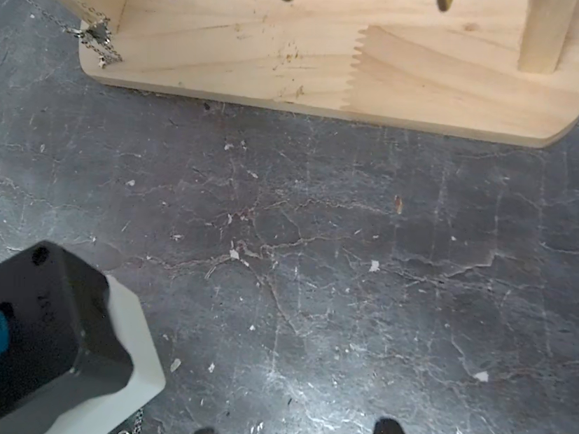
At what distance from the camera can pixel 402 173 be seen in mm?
192

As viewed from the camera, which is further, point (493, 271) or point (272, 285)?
point (272, 285)

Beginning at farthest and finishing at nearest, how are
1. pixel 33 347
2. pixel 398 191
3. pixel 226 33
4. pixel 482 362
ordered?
1. pixel 226 33
2. pixel 398 191
3. pixel 482 362
4. pixel 33 347

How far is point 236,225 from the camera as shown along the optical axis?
21.8 centimetres

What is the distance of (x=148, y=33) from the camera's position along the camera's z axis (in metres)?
0.24

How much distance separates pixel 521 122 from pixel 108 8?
0.20 m

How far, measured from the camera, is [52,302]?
11.6 cm

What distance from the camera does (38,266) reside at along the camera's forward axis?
119 millimetres

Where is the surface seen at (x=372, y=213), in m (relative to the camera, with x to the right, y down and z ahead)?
(0.035, -0.002, 0.195)

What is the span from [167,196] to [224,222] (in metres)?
0.04

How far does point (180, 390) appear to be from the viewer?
217 millimetres

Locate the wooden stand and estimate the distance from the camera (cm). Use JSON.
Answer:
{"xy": [395, 49], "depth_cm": 19.0}

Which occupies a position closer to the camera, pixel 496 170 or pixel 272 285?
pixel 496 170

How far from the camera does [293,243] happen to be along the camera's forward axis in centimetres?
20.6

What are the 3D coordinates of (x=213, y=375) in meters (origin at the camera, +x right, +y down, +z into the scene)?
(-0.034, 0.065, 0.212)

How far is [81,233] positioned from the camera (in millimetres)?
254

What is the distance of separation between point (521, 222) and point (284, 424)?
0.12 m

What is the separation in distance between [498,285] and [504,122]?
0.184 ft
